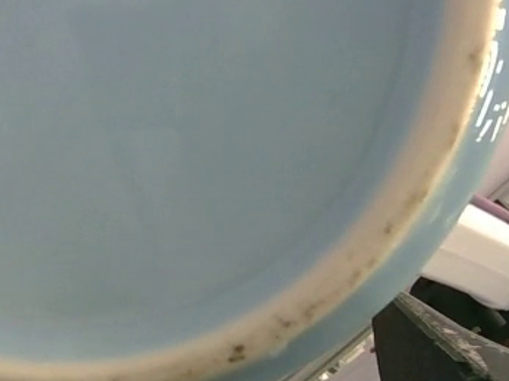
### Figure out the distance from the fingertips to the grey-blue cup. Tell me briefly.
About 9.2 cm straight-line.

